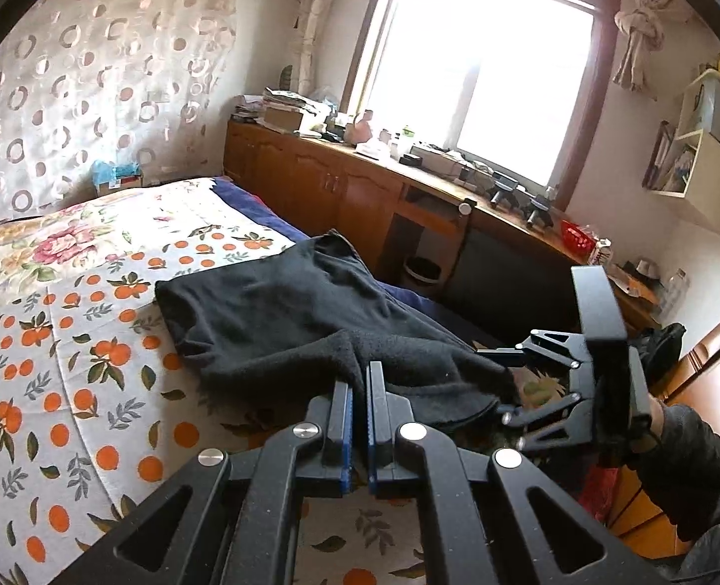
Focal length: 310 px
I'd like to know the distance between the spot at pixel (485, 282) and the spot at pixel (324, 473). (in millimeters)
870 millimeters
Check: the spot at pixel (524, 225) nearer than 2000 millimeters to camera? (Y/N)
Y
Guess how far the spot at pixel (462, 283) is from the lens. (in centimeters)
90.1 centimeters
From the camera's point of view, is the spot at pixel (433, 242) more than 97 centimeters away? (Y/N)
Y
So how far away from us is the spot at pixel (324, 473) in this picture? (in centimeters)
6.8 centimeters
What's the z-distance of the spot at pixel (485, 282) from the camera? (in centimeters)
85.0 centimeters
